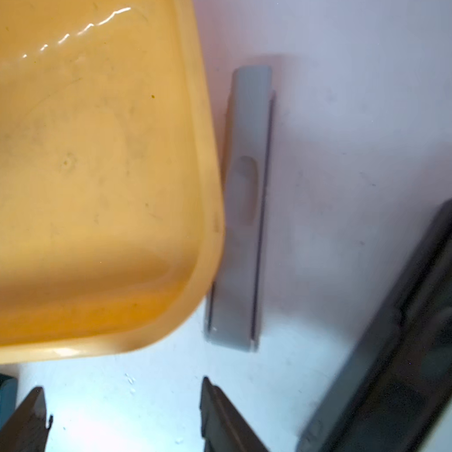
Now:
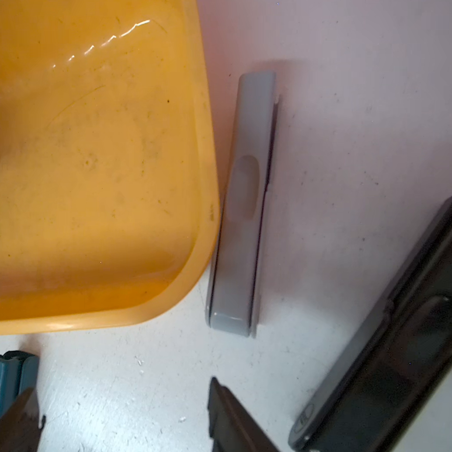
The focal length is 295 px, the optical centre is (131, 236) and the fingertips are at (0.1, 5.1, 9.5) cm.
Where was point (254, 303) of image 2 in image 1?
[256, 315]
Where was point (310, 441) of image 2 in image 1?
out of view
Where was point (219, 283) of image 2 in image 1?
[218, 294]
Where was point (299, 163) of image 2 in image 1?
[294, 163]
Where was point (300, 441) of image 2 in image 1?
out of view
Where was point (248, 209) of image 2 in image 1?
[247, 214]
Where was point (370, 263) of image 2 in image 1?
[370, 269]
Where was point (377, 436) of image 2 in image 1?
out of view
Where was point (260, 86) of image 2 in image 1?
[256, 82]
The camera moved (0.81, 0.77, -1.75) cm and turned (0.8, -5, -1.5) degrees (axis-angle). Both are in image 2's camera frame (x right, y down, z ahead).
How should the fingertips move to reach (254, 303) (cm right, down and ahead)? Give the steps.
Match in image 1: (256, 315)
Lens distortion: small
Without the rotation = (256, 315) rotated by (-0.8, 5, 1.5) degrees = (286, 327)
Shift in x = 286 - 254 = 32 px
Pixels from centre = 286 - 131 = 155 px
Depth = (focal length * move right - pixels from centre * move ahead) / shift = (295 * 0.81 - 155 * (-1.75)) / 32 = (238.95 - (-271.25)) / 32 = 510.2 / 32 = 15.9 cm
Right of the camera ≈ 6.7 cm
Down from the camera ≈ 3.4 cm
From the fingertips = (right, down, depth) - fingertips = (6.7, 3.4, 15.9) - (0.1, 5.1, 9.5) = (6.6, -1.7, 6.4) cm
If I closed now, would that point be between the fingertips? no
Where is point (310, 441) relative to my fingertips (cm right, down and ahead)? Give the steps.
Match in image 1: out of view, so can't triangulate
Depth ≈ 13.5 cm
Right of the camera ≈ 8.3 cm
Down from the camera ≈ 8.8 cm
From the fingertips = (right, down, depth) - fingertips = (8.3, 8.8, 13.5) - (0.1, 5.1, 9.5) = (8.2, 3.7, 4.0) cm
If I closed now, would that point be between the fingertips? no
